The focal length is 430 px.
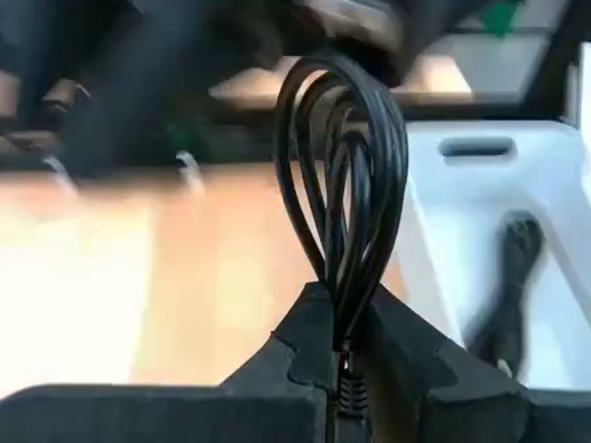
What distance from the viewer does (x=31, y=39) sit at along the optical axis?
140 millimetres

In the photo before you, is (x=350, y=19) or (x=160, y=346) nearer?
(x=350, y=19)

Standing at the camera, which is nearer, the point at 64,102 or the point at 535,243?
the point at 64,102

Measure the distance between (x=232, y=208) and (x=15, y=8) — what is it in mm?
237

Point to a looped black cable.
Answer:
[342,212]

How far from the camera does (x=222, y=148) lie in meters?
0.389

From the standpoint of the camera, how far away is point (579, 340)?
285 millimetres

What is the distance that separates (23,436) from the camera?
0.119 feet

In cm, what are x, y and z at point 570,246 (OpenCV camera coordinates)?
(20.4, 1.8, 31.2)

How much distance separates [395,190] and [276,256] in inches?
9.84

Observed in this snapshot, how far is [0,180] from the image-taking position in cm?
38.5

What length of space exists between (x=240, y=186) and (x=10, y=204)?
19.2 centimetres

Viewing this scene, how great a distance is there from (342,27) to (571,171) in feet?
0.827

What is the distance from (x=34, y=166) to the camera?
15.29 inches

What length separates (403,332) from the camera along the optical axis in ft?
0.248

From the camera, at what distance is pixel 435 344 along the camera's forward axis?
0.232 feet

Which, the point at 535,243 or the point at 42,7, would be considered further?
the point at 535,243

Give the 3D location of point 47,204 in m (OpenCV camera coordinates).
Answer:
(-0.208, -0.014, 0.366)
